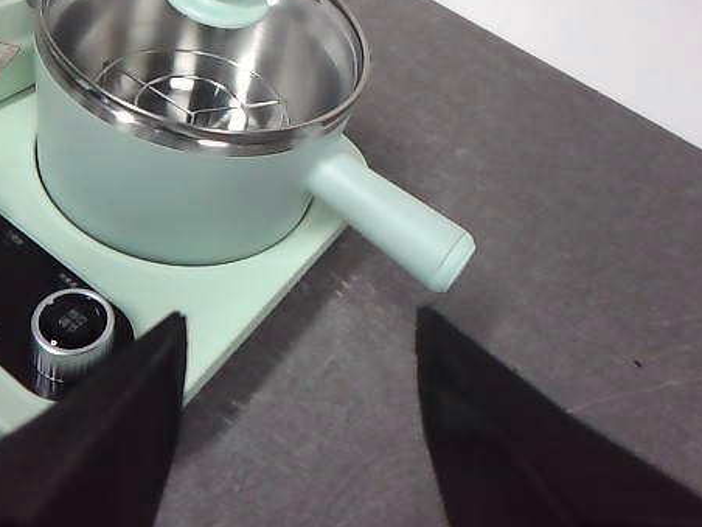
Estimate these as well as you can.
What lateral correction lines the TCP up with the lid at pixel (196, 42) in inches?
Left: 2.2in.
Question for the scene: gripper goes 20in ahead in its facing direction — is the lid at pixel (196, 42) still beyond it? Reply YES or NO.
NO.
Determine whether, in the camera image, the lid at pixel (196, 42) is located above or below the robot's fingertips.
Above.
